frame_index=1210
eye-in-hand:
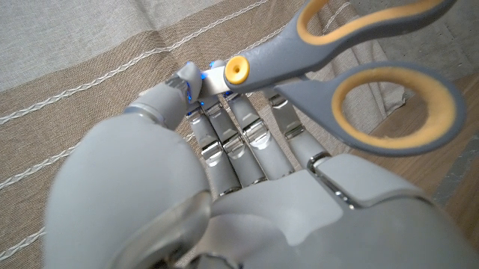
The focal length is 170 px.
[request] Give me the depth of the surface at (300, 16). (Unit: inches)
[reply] 3.6 in
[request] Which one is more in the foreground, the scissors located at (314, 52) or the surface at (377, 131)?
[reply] the scissors located at (314, 52)
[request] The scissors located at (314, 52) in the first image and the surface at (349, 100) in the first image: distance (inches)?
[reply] 23.9 in
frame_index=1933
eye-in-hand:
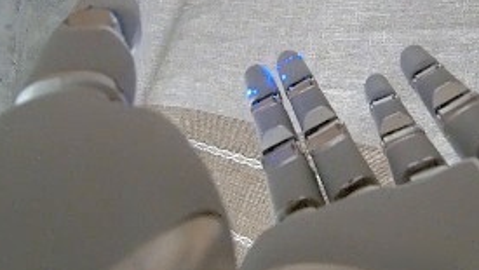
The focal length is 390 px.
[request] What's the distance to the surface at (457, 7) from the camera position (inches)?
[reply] 13.9 in
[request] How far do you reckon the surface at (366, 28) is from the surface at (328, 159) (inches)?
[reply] 14.4 in
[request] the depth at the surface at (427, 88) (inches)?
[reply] 4.8 in
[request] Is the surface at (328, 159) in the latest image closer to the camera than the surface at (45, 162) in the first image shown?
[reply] yes
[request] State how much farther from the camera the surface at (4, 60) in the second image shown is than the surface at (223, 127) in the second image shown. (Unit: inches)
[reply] 8.1 in
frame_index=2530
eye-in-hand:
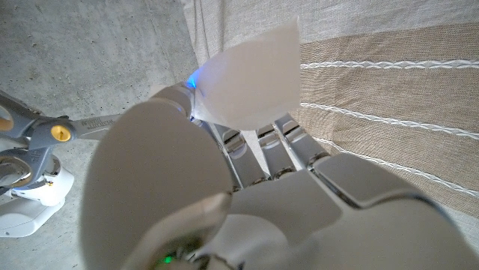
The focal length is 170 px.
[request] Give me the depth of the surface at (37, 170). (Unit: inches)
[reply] 7.3 in
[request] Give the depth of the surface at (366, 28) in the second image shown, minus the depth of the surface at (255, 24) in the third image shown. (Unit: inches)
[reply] -3.1 in
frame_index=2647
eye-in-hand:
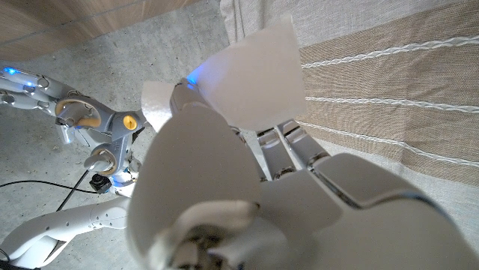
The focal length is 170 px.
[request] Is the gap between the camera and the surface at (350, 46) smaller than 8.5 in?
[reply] no
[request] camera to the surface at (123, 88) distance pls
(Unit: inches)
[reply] 26.8 in
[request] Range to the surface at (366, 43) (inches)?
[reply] 15.0 in
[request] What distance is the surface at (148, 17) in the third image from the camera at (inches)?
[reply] 26.7 in
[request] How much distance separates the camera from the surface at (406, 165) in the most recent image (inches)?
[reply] 16.8 in
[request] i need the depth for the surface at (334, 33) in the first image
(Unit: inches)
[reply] 3.4 in
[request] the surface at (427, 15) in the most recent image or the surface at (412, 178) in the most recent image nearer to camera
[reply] the surface at (427, 15) in the most recent image
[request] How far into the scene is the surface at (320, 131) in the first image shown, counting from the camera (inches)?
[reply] 19.9 in
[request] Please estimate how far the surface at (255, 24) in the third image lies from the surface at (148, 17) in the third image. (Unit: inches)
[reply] 18.4 in
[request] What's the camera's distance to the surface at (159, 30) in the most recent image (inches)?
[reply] 27.0 in
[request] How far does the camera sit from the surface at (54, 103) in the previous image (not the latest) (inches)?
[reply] 23.0 in
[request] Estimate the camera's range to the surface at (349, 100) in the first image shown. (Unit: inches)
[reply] 22.7 in
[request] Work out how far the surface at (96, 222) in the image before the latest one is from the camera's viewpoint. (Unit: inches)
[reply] 1.6 in
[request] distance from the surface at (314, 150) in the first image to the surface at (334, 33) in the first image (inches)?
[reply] 2.2 in
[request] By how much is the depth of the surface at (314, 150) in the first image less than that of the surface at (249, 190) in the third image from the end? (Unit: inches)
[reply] 19.6 in
